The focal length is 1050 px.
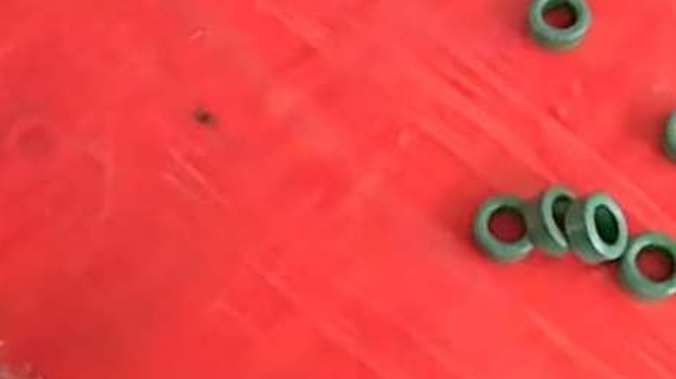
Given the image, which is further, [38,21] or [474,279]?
[38,21]

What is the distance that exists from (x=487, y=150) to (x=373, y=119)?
5.8cm

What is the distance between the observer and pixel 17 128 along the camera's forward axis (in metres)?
0.518

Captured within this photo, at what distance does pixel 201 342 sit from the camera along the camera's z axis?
1.552ft

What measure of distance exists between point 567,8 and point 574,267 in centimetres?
13.6

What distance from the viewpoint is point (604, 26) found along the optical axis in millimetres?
534

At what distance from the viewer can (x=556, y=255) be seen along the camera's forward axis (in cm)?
48.1

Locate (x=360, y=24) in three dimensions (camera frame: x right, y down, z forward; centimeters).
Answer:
(1.2, -8.5, 54.3)

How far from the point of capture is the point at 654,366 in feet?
1.518

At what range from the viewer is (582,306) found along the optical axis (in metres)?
0.475

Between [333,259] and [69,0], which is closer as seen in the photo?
[333,259]

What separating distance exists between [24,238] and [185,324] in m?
0.089

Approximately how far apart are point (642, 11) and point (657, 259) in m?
0.140

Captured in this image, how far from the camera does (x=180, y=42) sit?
1.764 feet

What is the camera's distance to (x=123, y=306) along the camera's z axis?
1.580 ft

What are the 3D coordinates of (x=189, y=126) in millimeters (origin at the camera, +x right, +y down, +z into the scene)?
(-73, -31, 519)

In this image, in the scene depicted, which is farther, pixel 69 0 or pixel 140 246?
pixel 69 0

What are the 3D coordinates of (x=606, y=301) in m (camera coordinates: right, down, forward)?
(0.122, 0.051, 0.475)

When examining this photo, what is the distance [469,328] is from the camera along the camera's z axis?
0.476m

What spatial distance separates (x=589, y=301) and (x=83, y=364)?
230mm

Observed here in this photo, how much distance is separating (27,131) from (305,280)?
0.157 meters
